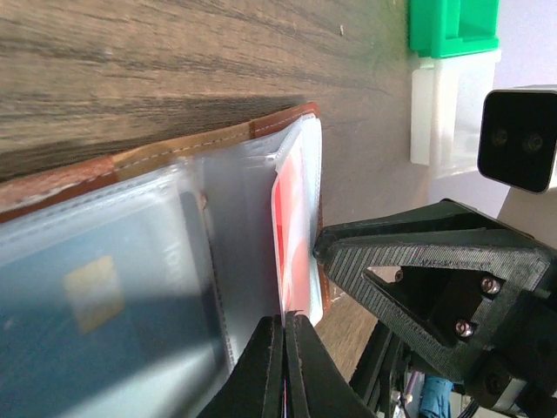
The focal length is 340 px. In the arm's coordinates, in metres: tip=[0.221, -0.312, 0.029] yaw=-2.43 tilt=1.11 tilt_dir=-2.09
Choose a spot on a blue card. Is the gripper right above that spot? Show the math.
Blue card: pixel (112, 286)
Going straight down, the gripper lands at: (239, 325)
Gap right in the image ≈ -0.037 m
Gap up in the image ≈ 0.023 m
Image right, in the arm's axes = (cos(yaw), sin(yaw)) = (cos(-2.43), sin(-2.43)) = (-0.757, -0.653)
Image up, in the arm's axes = (-sin(yaw), cos(yaw)) = (0.653, -0.757)
Move = gap right × image right + gap up × image up = -0.037 × (-0.757, -0.653) + 0.023 × (0.653, -0.757) = (0.043, 0.007) m
Target = tip + move = (0.221, -0.312) + (0.043, 0.007) = (0.264, -0.305) m
Distance to move = √(0.043² + 0.007²) = 0.044 m
Lined up (within 0.02 m)? 0.044 ≥ 0.02, so no
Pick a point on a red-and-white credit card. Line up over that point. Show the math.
Red-and-white credit card: pixel (294, 218)
Going straight down, the gripper lands at: (239, 325)
Gap right in the image ≈ 0.017 m
Gap up in the image ≈ 0.030 m
Image right, in the arm's axes = (cos(yaw), sin(yaw)) = (cos(-2.43), sin(-2.43)) = (-0.757, -0.653)
Image up, in the arm's axes = (-sin(yaw), cos(yaw)) = (0.653, -0.757)
Move = gap right × image right + gap up × image up = 0.017 × (-0.757, -0.653) + 0.030 × (0.653, -0.757) = (0.007, -0.034) m
Target = tip + move = (0.221, -0.312) + (0.007, -0.034) = (0.228, -0.346) m
Distance to move = √(0.007² + (-0.034)²) = 0.035 m
Lined up before the move (within 0.02 m)? 0.035 ≥ 0.02, so no
